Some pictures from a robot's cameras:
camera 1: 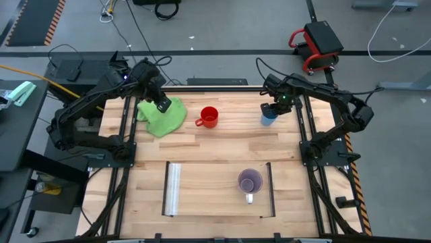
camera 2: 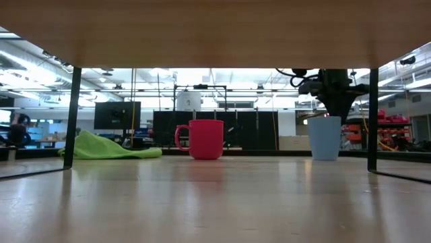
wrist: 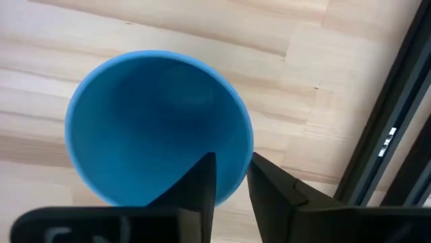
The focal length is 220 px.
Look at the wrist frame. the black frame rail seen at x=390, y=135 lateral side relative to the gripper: right
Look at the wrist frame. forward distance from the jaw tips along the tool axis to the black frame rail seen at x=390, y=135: 8.1 cm
